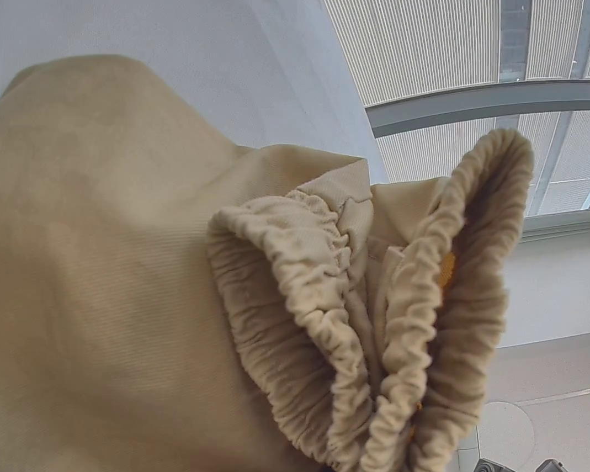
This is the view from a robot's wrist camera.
more distant of the spot at pixel (x=304, y=47) / the spot at pixel (x=554, y=441) ... the spot at pixel (x=554, y=441)
far object the spot at pixel (x=439, y=86) vs the spot at pixel (x=552, y=219) ... the spot at pixel (x=552, y=219)
less depth (the spot at pixel (x=545, y=449) vs the spot at pixel (x=356, y=46)) ... the spot at pixel (x=356, y=46)
camera range to the spot at pixel (x=210, y=116) ... 253 mm
